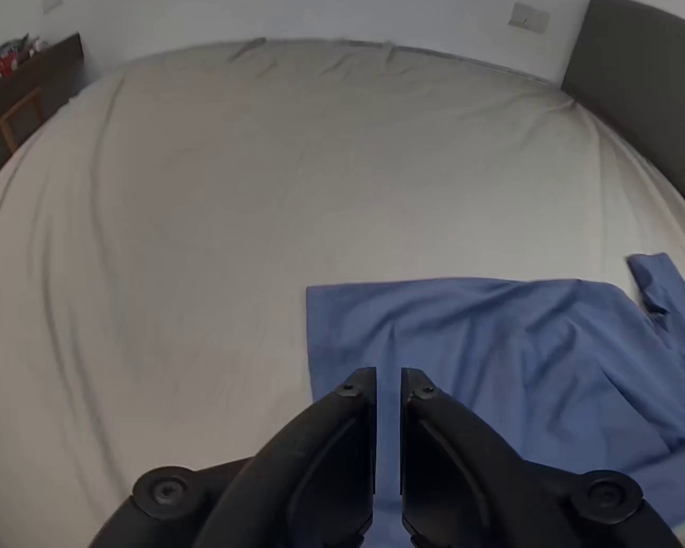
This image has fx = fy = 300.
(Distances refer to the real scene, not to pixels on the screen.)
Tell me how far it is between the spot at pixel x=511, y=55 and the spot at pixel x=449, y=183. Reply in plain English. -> About 102.4 cm, straight-line.
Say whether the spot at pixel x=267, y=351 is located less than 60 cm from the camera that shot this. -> Yes.
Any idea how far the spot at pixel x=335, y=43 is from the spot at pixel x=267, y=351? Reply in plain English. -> About 108.4 cm, straight-line.
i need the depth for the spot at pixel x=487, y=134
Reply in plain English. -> Approximately 50.0 cm.
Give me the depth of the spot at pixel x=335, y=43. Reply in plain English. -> The camera is 87.2 cm from the spot at pixel x=335, y=43.
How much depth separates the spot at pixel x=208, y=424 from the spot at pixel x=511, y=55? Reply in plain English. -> My estimate is 64.1 cm.
